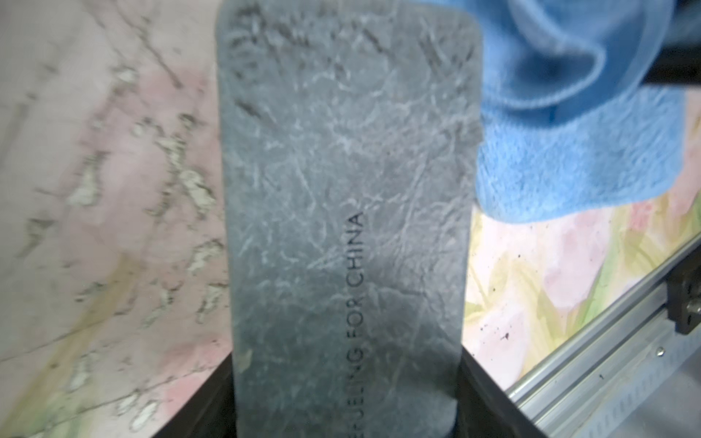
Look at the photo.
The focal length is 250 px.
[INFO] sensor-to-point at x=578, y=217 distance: 6.9 inches
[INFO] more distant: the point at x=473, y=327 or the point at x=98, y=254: The point at x=473, y=327
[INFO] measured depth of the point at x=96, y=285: 3.7 inches
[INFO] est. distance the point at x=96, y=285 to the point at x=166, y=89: 3.0 inches
